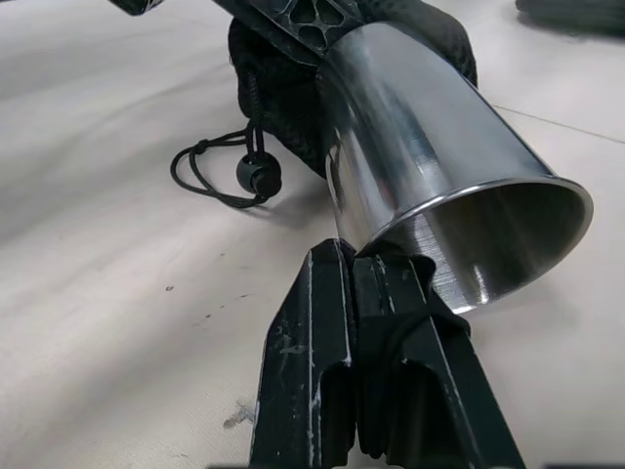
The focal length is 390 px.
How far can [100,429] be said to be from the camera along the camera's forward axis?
3.79 inches

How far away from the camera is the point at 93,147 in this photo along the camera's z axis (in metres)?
0.196

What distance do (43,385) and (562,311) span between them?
147 millimetres

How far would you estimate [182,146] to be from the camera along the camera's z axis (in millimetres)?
192

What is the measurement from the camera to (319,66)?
11.8 centimetres

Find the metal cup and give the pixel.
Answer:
(430, 186)

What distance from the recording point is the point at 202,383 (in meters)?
0.104

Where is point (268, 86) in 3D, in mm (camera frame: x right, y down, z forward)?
(-14, -52, 135)

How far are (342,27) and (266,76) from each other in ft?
0.099

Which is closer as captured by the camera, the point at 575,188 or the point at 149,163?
the point at 575,188

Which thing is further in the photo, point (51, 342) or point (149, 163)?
point (149, 163)

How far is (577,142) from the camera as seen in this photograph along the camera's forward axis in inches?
7.00

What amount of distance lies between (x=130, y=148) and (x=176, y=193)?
0.169 ft

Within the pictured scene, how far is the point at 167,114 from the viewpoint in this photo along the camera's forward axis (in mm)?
216

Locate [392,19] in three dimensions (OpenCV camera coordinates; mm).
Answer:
(27, -69, 123)

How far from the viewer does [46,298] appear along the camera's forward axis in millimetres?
128

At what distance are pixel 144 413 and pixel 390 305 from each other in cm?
7.4

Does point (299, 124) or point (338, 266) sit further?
point (299, 124)
